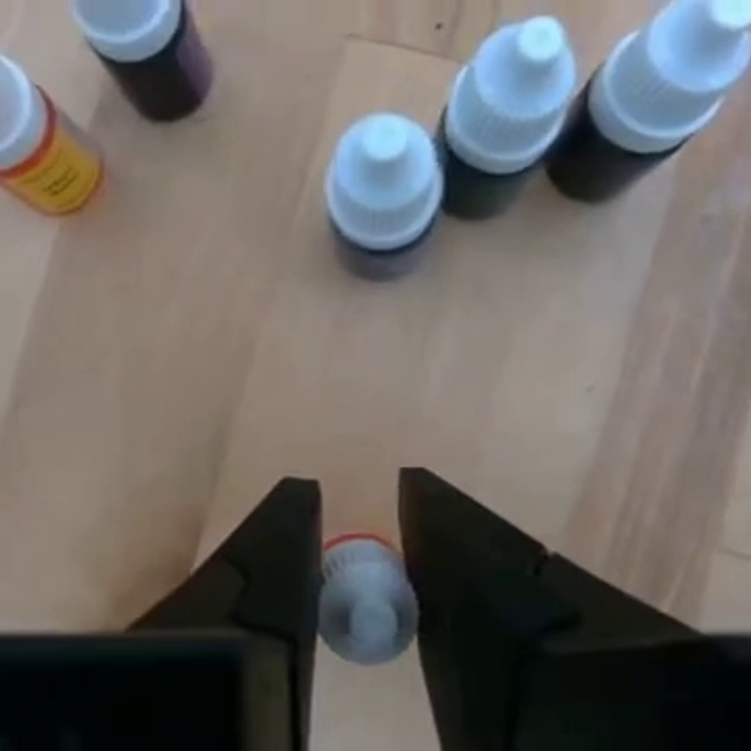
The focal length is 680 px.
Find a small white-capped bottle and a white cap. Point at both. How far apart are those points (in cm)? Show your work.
Small white-capped bottle: pixel (1, 124), depth ≈ 10.7 cm
White cap: pixel (514, 84), depth ≈ 9.2 cm
Offset across the image ≈ 7.7 cm
Depth offset = 10.7 − 9.2 = 1.5 cm
Straight-line distance = √(offset across the image² + depth offset²) = √(7.7² + 1.5²) = 7.8 cm
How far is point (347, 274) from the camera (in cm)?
13.4
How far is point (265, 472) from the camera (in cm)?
13.3
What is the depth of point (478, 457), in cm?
13.0
